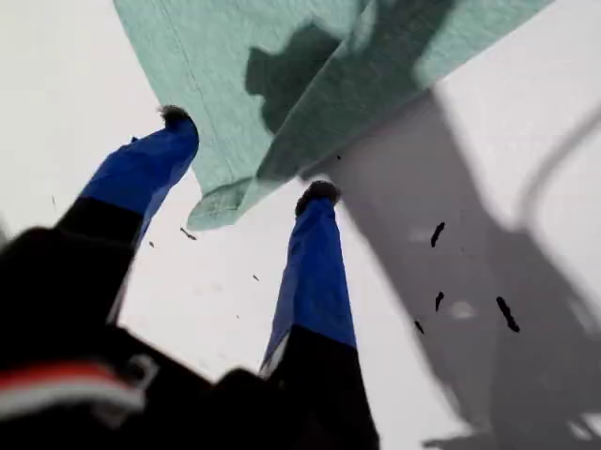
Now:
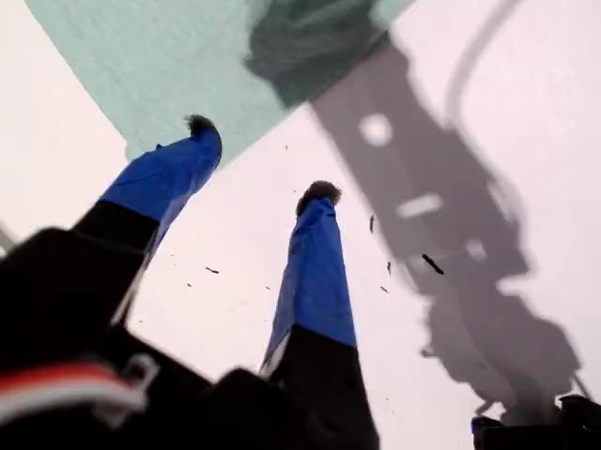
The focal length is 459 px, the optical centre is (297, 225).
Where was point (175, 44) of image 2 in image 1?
out of view
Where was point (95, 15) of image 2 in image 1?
out of view
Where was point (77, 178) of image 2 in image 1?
[48, 70]
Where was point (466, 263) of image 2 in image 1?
[566, 347]
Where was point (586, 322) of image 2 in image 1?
out of view
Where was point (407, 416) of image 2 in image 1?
out of view
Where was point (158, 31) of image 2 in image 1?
out of view
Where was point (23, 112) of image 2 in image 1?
out of view
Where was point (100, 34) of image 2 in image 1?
out of view
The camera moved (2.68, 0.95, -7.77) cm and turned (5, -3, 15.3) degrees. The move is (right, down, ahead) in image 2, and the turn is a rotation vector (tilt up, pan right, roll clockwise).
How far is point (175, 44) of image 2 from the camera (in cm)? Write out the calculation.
Same point in image 1: out of view, so can't triangulate
Depth by eye ≈ 22.2 cm
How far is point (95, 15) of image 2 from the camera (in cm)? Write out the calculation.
Same point in image 1: out of view, so can't triangulate
Depth by eye ≈ 23.1 cm
